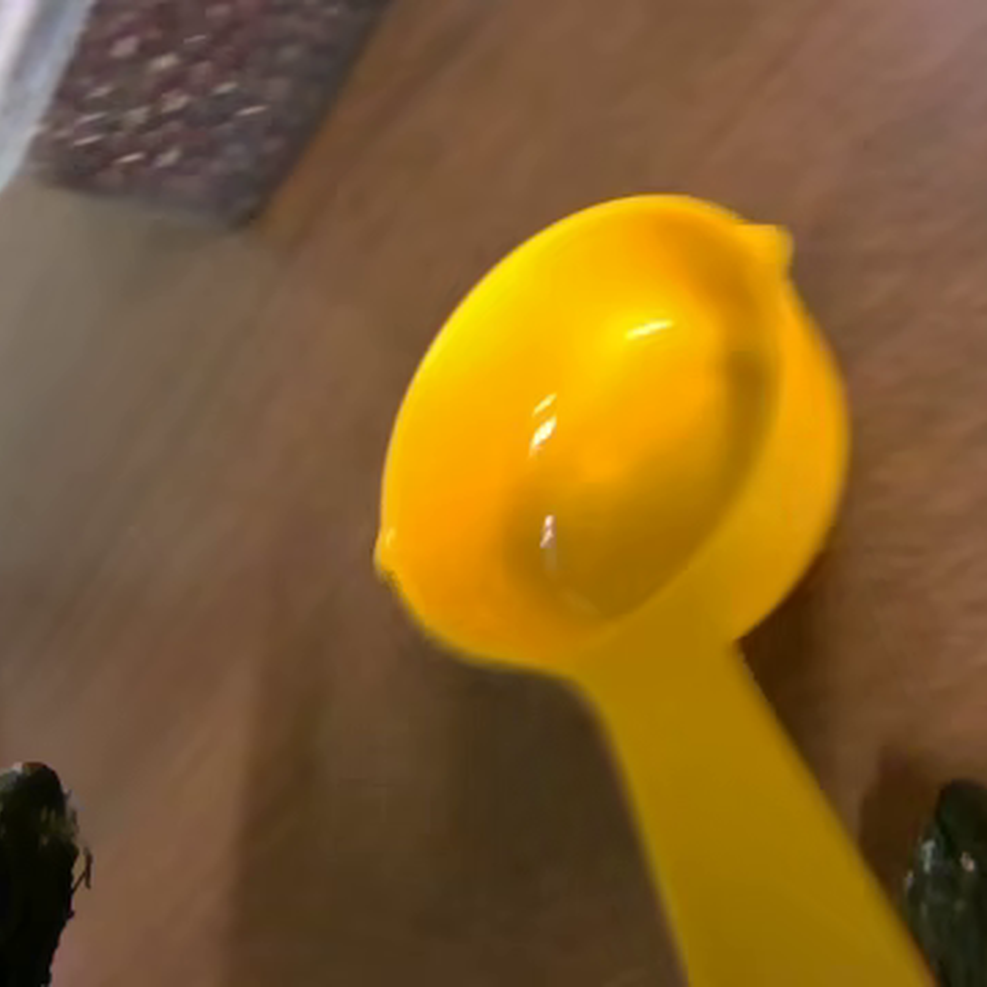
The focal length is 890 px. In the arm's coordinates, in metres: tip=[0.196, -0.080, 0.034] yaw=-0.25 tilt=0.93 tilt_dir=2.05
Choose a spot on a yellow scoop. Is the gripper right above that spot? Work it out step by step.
Yellow scoop: pixel (618, 453)
Going straight down, the gripper lands at: (721, 785)
Offset right in the picture ≈ -0.011 m
Offset up in the picture ≈ 0.050 m
Picture right, in the arm's axes = (cos(yaw), sin(yaw)) = (cos(-0.25), sin(-0.25)) = (0.969, -0.247)
Picture up, in the arm's axes = (-sin(yaw), cos(yaw)) = (0.247, 0.969)
Move = offset right × picture right + offset up × picture up = -0.011 × (0.969, -0.247) + 0.050 × (0.247, 0.969) = (0.002, 0.051) m
Target = tip + move = (0.196, -0.080) + (0.002, 0.051) = (0.198, -0.029) m
Length of the move = √(0.002² + 0.051²) = 0.051 m
Lined up (within 0.02 m)? 0.051 ≥ 0.02, so no
